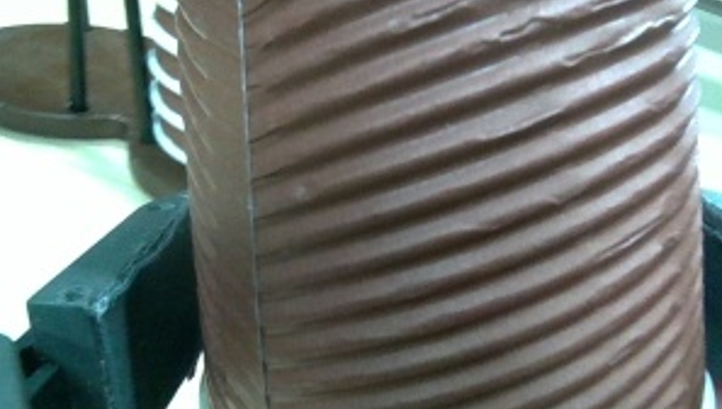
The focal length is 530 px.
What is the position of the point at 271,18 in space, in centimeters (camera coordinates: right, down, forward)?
(-0.8, -1.6, 4.5)

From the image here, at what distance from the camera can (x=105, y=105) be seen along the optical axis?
0.785ft

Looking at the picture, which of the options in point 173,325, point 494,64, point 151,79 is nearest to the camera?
point 494,64

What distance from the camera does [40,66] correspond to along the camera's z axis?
25.5 centimetres

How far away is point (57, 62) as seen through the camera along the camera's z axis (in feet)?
0.863

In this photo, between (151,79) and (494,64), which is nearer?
(494,64)

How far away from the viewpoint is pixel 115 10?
365 mm

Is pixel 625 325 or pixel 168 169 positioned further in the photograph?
pixel 168 169

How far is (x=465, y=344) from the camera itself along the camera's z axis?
1.87 inches

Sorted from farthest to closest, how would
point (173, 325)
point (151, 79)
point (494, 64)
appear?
point (151, 79), point (173, 325), point (494, 64)

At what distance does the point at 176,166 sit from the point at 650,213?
0.624 ft

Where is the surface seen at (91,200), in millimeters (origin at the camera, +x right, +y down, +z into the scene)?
(-101, -2, 206)

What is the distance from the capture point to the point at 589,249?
0.047m

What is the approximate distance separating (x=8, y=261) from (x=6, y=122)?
8.3 centimetres

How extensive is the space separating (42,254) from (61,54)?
0.135m

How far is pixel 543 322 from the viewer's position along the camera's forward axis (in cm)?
4.8

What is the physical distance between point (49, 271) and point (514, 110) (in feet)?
0.573

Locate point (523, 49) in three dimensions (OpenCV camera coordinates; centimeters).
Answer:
(1.3, -1.3, 4.2)

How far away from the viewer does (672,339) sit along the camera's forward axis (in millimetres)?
58

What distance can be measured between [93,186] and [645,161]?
21.0 centimetres

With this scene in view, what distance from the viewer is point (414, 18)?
0.134 ft

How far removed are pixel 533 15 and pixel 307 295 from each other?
0.031 metres
